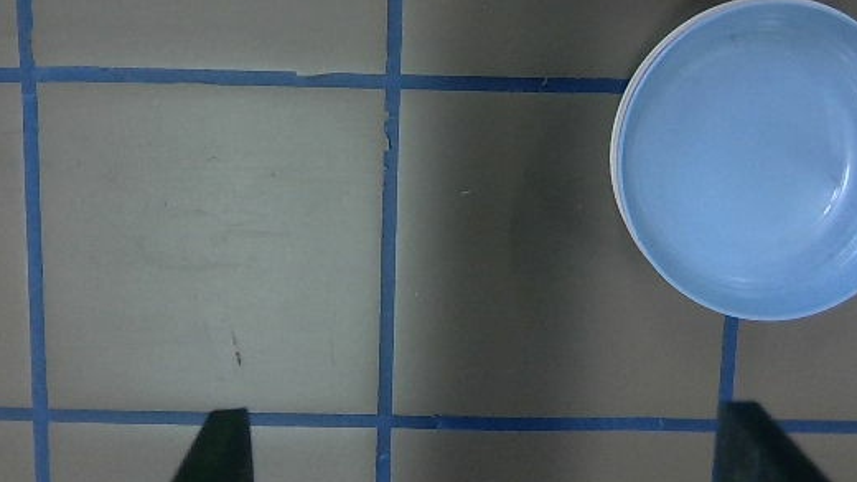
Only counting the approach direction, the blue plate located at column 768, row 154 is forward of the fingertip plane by 35.5 centimetres.
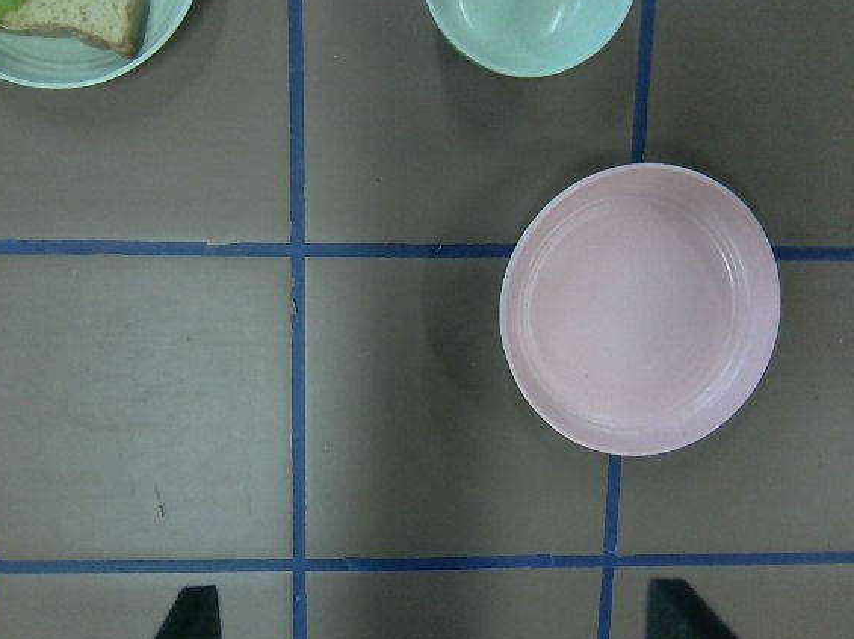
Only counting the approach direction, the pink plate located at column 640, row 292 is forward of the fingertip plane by 35.7 centimetres.
